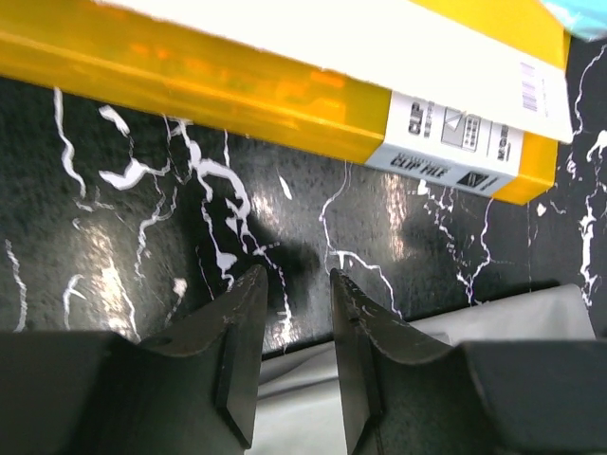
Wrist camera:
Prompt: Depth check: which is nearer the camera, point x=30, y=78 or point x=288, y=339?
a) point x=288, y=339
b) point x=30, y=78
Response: b

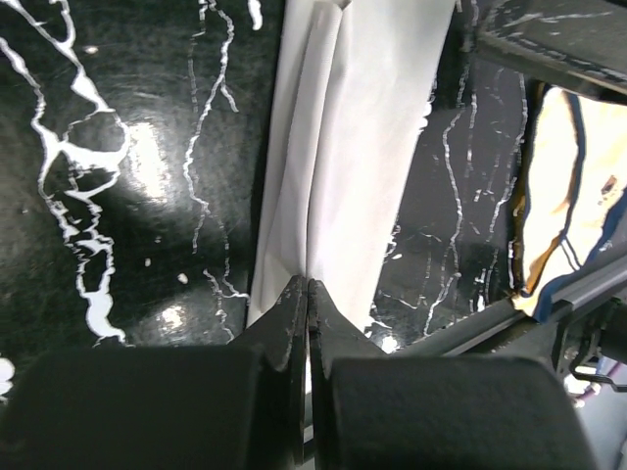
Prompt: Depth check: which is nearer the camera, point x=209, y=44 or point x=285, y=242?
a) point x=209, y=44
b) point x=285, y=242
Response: a

